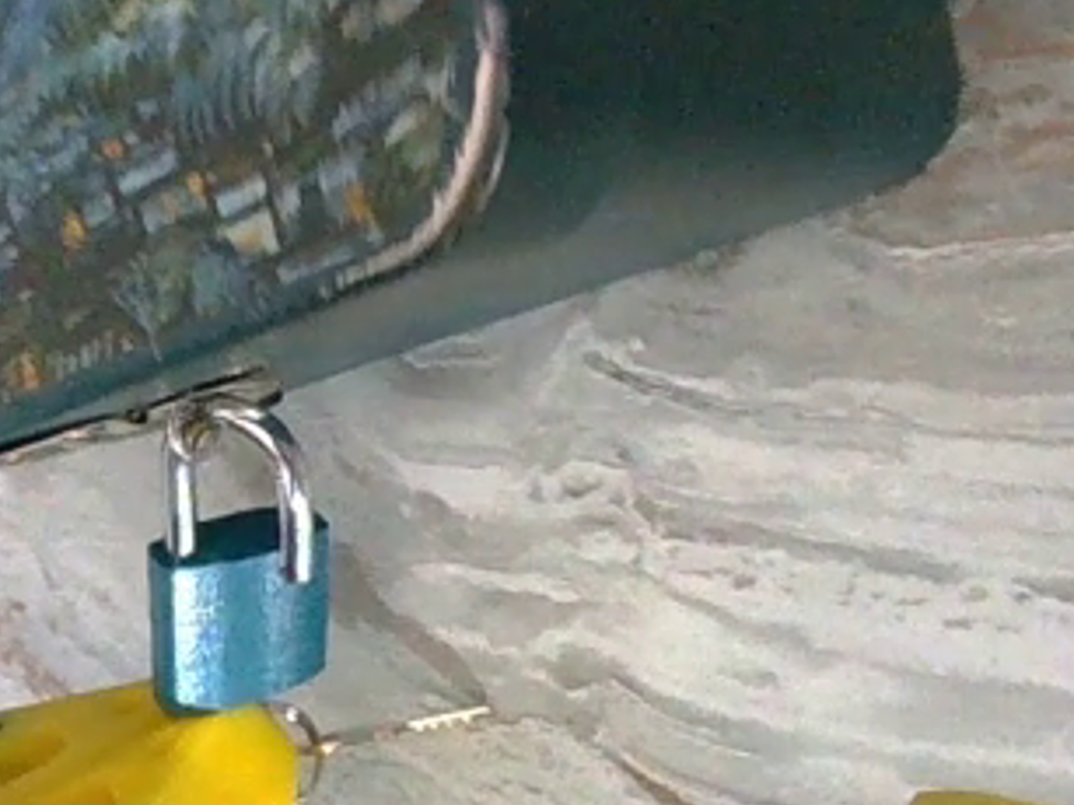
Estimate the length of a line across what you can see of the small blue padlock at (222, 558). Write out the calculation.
Real span ≈ 2.4 cm
Edges: (148, 558), (327, 558)
Apparent span = 327 - 148 = 179 px
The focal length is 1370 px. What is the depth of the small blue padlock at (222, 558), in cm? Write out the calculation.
Depth = focal length × real span / apparent span = 1370 × 2.4 / 179 = 18.4 cm
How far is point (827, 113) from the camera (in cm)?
11.8
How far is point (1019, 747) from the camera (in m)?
0.148
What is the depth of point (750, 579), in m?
0.169
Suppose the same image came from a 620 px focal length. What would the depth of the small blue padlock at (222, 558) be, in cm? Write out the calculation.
Depth = focal length × real span / apparent span = 620 × 2.4 / 179 = 8.3 cm
